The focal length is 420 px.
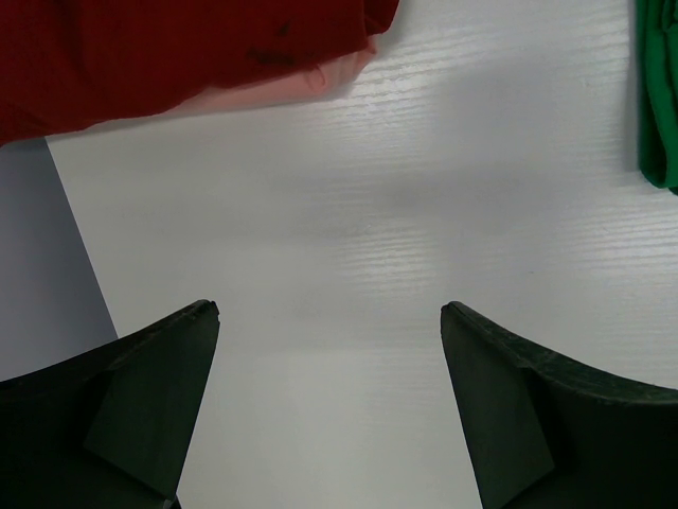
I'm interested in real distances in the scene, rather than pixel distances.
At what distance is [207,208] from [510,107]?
17.4 centimetres

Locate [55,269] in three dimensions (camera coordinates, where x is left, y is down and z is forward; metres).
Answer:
(0.201, 0.007, 0.288)

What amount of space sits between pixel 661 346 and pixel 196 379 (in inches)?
8.93

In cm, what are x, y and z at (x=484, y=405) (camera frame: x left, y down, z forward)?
(-3.5, 3.6, 10.2)

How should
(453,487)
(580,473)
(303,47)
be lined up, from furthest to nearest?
(453,487) > (303,47) > (580,473)

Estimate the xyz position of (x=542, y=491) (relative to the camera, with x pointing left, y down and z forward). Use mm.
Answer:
(-37, 42, 75)

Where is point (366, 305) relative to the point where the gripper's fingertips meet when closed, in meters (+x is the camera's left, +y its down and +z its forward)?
(-0.020, 0.011, 0.097)

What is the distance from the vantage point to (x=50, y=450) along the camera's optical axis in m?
0.07

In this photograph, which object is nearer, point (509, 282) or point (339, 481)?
point (509, 282)

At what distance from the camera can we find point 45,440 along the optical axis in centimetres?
6.6

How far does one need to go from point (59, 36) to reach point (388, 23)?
133 millimetres

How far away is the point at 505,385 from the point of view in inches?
3.50

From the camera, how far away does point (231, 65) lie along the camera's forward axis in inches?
6.50

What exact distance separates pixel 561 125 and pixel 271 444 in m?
0.28

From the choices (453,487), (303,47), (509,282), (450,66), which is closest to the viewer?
(303,47)

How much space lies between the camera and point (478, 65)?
189 mm

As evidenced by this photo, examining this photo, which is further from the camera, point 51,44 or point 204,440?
point 204,440

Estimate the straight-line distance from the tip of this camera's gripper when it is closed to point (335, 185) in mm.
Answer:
95

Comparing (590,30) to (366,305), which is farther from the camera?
(366,305)

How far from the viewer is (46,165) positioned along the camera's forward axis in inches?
10.61

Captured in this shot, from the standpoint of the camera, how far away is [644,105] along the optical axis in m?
0.18

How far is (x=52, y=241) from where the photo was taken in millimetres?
284

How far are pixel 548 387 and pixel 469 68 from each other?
0.538 feet

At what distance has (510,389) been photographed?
86mm

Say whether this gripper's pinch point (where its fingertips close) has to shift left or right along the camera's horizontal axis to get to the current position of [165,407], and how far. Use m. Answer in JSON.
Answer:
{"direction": "left", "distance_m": 0.041}

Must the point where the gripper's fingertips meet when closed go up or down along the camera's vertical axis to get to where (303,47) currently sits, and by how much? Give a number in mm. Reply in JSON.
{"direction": "up", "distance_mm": 99}

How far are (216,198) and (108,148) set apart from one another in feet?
0.25
